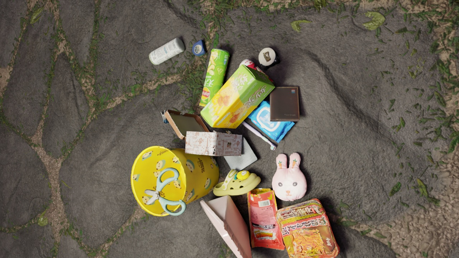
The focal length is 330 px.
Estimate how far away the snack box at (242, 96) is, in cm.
105.4
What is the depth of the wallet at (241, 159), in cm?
119.0
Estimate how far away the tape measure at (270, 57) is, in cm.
113.7
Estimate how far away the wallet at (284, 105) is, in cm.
108.7
